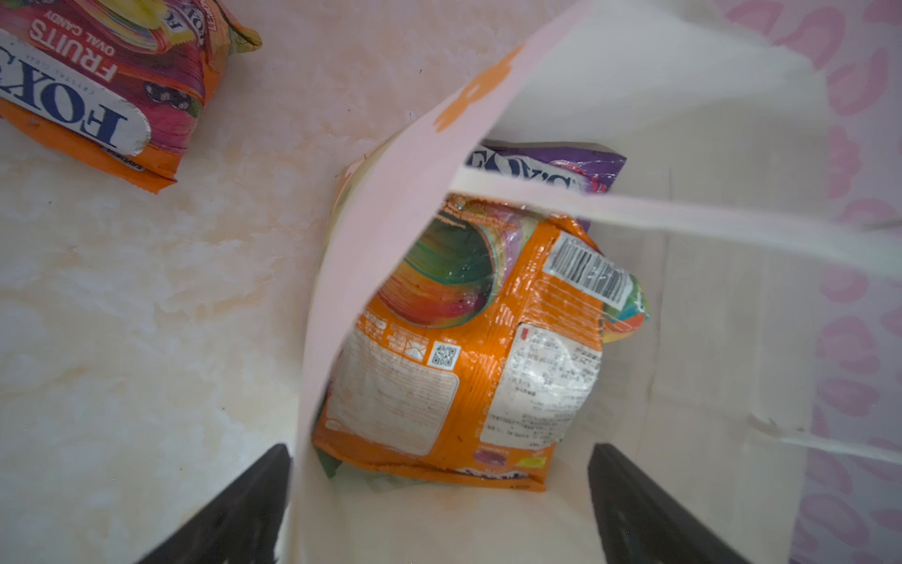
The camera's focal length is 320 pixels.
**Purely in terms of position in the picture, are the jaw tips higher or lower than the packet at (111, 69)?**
Lower.

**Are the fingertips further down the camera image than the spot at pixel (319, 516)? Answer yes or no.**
No.

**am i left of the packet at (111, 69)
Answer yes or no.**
No.

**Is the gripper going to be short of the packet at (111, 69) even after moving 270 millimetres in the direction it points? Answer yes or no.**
No.

